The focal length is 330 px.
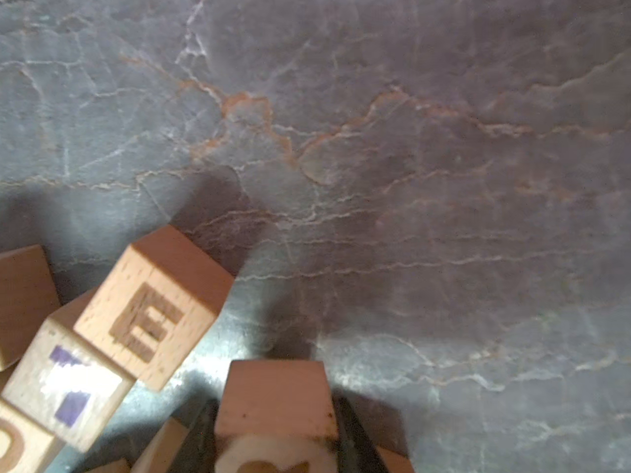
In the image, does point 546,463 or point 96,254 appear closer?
point 96,254

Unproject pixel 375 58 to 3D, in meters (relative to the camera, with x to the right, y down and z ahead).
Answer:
(0.018, -0.052, 0.106)

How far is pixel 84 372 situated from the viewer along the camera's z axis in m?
0.09

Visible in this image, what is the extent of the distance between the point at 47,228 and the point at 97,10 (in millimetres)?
70

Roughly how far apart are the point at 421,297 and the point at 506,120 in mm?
59

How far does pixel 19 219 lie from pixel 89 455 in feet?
0.30

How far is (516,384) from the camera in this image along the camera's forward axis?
5.20 inches

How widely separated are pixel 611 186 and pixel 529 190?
2.5 cm

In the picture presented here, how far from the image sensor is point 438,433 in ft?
0.44

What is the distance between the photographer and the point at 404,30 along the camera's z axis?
0.11 meters

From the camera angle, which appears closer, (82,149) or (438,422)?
(82,149)

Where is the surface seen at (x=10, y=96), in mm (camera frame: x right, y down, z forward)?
(-102, -44, 97)

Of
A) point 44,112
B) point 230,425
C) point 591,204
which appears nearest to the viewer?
point 230,425

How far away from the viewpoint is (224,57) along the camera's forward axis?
102 mm

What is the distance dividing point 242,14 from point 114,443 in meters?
0.15

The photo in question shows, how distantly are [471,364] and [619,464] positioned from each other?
6.8cm

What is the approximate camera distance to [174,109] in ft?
0.34

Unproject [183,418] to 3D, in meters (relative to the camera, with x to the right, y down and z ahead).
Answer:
(-0.052, 0.066, 0.124)

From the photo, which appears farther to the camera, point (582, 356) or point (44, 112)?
point (582, 356)

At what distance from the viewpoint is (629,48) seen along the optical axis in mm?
113

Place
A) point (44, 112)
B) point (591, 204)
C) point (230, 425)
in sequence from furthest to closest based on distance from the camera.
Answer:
point (591, 204)
point (44, 112)
point (230, 425)

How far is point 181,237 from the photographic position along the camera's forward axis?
10.7cm

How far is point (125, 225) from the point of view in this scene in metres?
0.11
